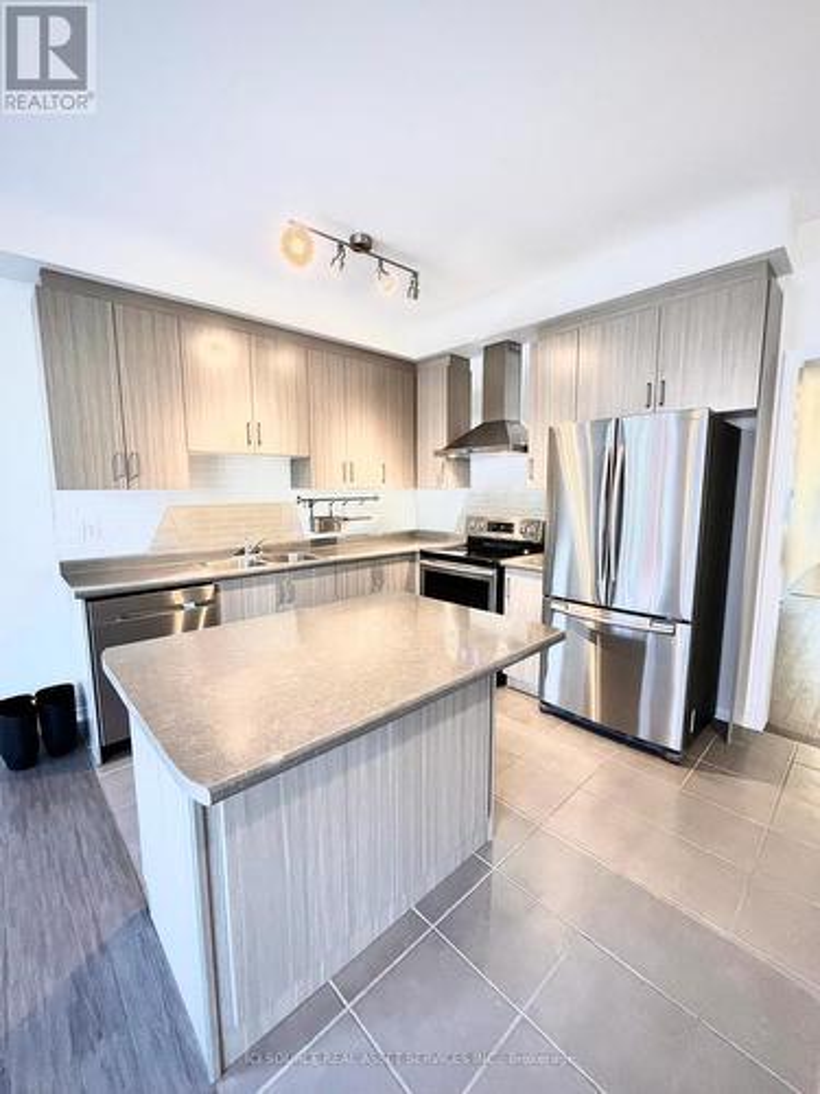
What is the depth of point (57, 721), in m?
2.621
